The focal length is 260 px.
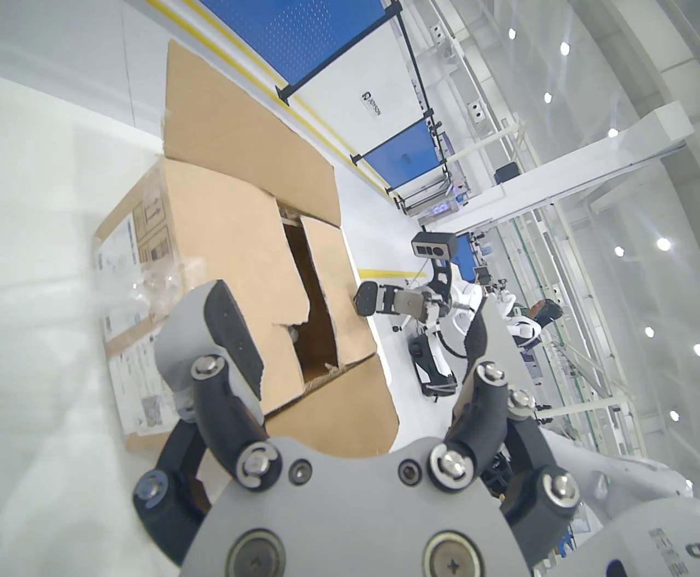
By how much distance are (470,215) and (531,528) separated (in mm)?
6305

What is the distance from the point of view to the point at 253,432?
0.231 ft

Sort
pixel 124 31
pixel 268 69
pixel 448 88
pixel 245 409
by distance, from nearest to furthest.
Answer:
pixel 245 409 < pixel 124 31 < pixel 268 69 < pixel 448 88

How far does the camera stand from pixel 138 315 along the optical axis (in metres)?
0.224

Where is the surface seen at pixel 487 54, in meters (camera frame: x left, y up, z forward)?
(-2.971, 5.311, 5.543)

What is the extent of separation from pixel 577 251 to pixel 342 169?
6.265m

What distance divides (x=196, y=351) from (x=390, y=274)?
3.293 metres

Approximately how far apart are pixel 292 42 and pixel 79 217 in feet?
7.815

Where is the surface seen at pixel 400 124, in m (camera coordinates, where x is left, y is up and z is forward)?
(-0.522, 1.959, 3.058)

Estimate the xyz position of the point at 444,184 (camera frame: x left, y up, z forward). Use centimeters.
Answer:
(-178.9, 211.2, 525.0)

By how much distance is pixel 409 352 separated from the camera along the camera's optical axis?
114.73 inches

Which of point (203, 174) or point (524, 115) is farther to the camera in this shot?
point (524, 115)

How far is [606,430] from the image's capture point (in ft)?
18.174

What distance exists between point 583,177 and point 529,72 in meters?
2.693

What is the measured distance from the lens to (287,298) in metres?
0.281

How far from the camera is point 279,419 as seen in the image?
22.8cm

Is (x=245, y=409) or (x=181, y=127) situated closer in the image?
(x=245, y=409)

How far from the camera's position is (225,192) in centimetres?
25.5

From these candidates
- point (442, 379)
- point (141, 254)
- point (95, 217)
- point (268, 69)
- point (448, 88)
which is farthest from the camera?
point (448, 88)

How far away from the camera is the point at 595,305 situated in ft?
19.829

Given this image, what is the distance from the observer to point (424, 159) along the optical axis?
3.950m

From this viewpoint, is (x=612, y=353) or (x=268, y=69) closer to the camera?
(x=268, y=69)

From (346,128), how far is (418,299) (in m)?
3.112
